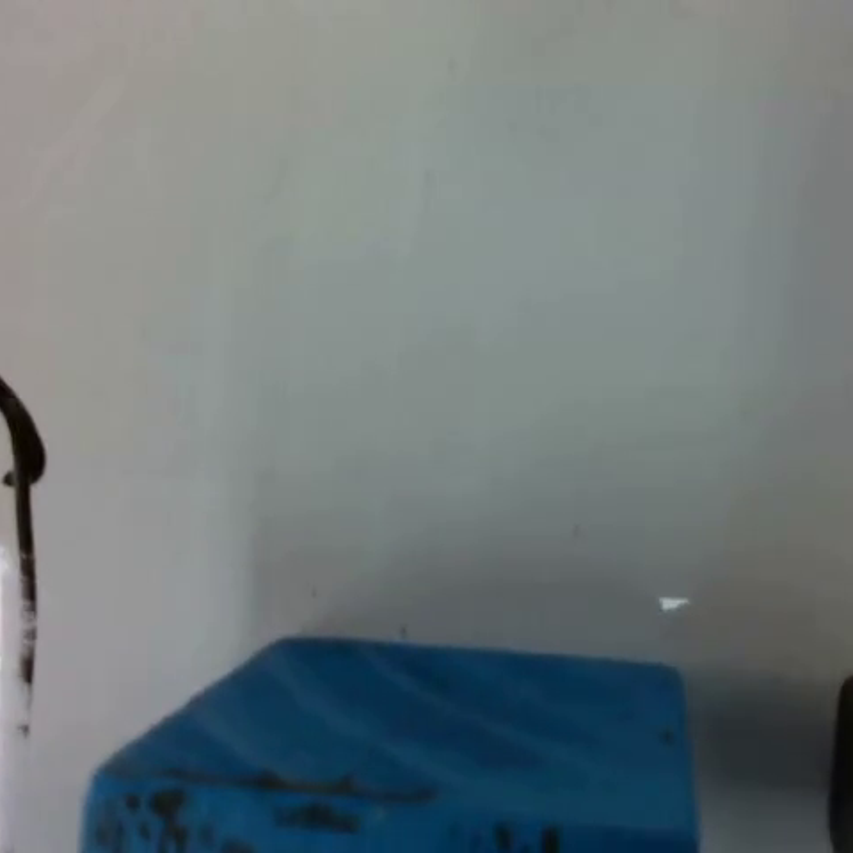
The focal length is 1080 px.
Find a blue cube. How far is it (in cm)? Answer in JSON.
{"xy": [416, 756], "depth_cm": 9.7}
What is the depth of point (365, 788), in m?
0.090
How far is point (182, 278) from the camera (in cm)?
14.2
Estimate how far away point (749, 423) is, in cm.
13.3
